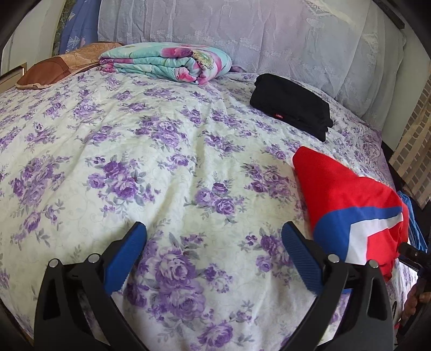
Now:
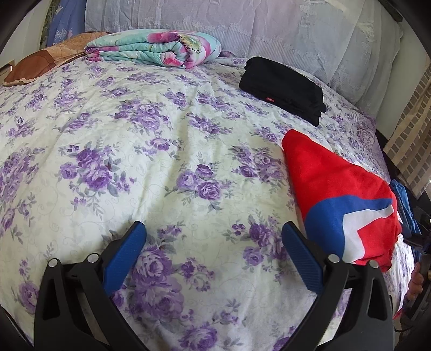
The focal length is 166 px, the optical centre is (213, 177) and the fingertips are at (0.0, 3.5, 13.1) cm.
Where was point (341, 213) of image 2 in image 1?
[348, 223]
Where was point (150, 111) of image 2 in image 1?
[169, 129]
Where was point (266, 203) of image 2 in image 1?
[275, 217]
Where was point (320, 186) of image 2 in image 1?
[328, 198]
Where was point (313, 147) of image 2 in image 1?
[322, 160]
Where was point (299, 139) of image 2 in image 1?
[308, 154]
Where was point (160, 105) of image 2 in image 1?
[178, 122]
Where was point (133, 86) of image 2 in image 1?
[151, 101]
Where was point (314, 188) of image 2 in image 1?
[322, 200]
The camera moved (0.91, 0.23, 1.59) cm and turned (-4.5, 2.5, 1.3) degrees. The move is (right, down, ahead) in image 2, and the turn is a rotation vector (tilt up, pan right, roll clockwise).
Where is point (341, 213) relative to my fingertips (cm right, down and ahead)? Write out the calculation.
Match in image 1: (348, 223)
Lens distortion: too large to triangulate
Estimated depth ~ 11.0 cm
Right of the camera ~ 11.1 cm
Down from the camera ~ 3.1 cm
From the fingertips = (right, down, depth) - fingertips = (11.1, 3.1, 11.0) - (0.0, 3.5, 13.1) = (11.1, -0.4, -2.1) cm
Would closing now pinch that exact spot? no
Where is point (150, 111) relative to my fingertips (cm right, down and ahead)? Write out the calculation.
Match in image 1: (169, 129)
Lens distortion: too large to triangulate
Estimated depth ~ 17.7 cm
Right of the camera ~ -7.6 cm
Down from the camera ~ -7.8 cm
From the fingertips = (right, down, depth) - fingertips = (-7.6, -7.8, 17.7) - (0.0, 3.5, 13.1) = (-7.6, -11.3, 4.6) cm
Would closing now pinch that exact spot? no
